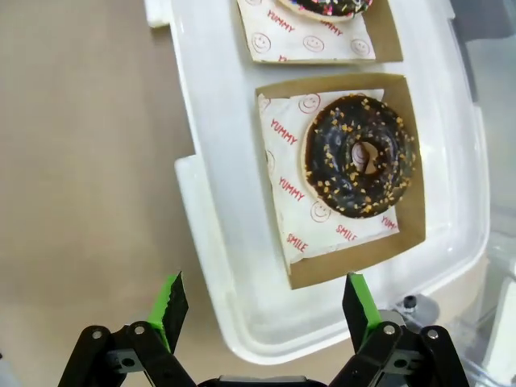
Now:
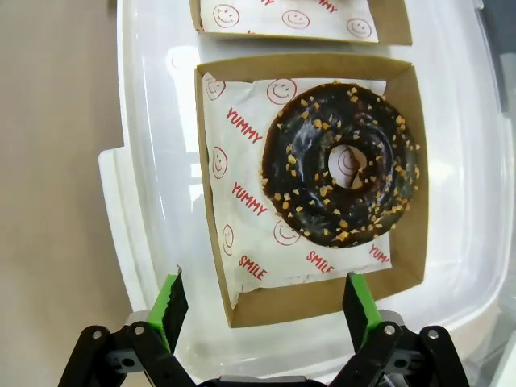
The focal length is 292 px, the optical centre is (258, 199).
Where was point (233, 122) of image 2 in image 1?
[275, 129]
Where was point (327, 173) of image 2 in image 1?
[353, 163]
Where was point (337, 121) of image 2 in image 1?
[357, 125]
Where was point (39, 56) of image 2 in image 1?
[87, 75]
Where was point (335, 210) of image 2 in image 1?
[362, 190]
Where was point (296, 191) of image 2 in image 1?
[333, 178]
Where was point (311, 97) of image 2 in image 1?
[337, 108]
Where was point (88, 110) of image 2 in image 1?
[146, 125]
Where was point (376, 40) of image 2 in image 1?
[374, 57]
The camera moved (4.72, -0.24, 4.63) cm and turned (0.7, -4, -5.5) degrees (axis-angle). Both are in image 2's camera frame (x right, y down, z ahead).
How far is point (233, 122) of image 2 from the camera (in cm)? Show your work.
Match in image 1: (275, 129)
Lens distortion: small
Without the rotation = (275, 129) rotated by (-0.7, 4, 5.5) degrees = (302, 135)
Disparity in x = 302 − 233 = 69 px
Pixels from centre = 302 − 258 = 44 px
Depth = (focal length × move right − pixels from centre × move ahead) / disparity = (292 × 4.72 − 44 × 4.63) / 69 = (1378.24 − 203.72) / 69 = 1174.52 / 69 = 17.0 cm
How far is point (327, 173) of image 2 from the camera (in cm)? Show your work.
Match in image 1: (353, 163)
Lens distortion: small
Without the rotation = (353, 163) rotated by (-0.7, 4, 5.5) degrees = (379, 176)
Disparity in x = 379 − 327 = 52 px
Pixels from centre = 379 − 258 = 121 px
Depth = (focal length × move right − pixels from centre × move ahead) / disparity = (292 × 4.72 − 121 × 4.63) / 52 = (1378.24 − 560.23) / 52 = 818.01 / 52 = 15.7 cm
